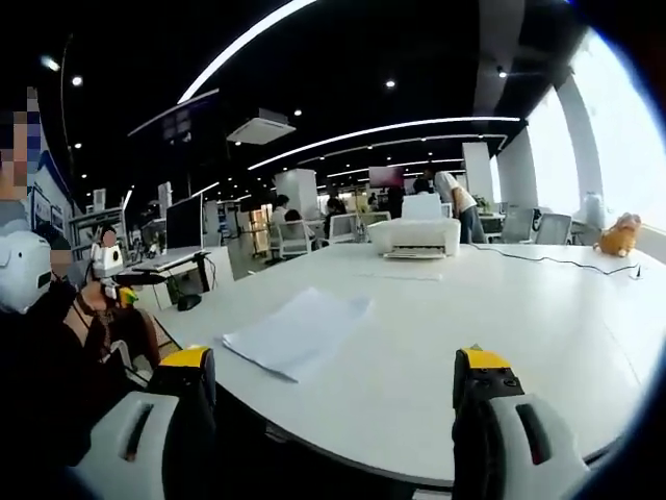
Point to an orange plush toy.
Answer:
[618, 232]

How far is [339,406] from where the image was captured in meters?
0.225

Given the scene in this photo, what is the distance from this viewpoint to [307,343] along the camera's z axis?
381 millimetres

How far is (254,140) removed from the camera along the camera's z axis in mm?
3416

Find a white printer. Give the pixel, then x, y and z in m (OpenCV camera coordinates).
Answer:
(415, 239), at (0.367, -0.063, 0.933)

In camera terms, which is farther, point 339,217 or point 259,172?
point 259,172

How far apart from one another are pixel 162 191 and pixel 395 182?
3935 millimetres

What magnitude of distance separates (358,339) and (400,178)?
340.7 centimetres

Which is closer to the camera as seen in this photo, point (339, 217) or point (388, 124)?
point (339, 217)

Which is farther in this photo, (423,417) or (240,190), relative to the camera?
(240,190)

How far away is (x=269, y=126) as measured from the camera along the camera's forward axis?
2999mm

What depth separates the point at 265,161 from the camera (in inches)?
201.13

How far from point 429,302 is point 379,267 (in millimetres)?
356

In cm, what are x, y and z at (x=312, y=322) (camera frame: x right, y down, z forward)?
(-4.6, 15.1, 46.2)

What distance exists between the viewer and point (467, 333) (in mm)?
325

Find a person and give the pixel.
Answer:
[42, 354]

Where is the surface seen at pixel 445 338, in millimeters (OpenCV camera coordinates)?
(198, 150, 331)

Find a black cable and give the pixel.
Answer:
(569, 260)

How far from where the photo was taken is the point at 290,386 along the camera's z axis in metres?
0.268

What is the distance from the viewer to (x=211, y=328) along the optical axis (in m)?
0.445

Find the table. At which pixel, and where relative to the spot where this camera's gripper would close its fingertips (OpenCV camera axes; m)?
[498, 313], offset (0.342, 0.073, 0.231)

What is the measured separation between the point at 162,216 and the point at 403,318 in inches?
158.13
